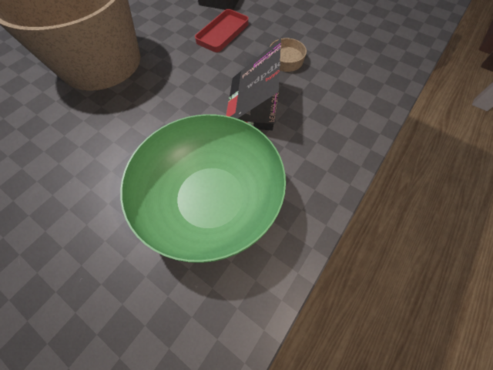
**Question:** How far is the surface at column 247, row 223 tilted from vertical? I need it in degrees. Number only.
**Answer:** 58

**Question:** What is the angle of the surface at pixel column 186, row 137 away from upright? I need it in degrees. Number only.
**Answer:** 35

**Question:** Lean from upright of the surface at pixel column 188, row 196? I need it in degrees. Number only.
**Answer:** 90

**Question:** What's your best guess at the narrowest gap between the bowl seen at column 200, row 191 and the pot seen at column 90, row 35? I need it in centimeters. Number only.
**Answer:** 14.3

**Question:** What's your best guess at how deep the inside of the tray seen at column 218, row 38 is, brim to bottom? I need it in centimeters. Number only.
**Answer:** 0.8

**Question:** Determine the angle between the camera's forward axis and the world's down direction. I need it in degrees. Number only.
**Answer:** 26

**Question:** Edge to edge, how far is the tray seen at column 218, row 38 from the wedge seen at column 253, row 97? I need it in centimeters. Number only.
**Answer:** 6.2

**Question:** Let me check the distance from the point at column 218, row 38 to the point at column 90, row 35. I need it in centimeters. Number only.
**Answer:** 18.9

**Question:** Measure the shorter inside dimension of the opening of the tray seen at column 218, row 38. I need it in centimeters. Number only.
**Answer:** 4.5

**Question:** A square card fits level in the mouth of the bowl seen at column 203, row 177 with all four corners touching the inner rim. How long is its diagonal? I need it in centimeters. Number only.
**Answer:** 15.2

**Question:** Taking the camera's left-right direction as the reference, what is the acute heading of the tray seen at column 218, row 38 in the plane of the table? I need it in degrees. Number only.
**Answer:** 57

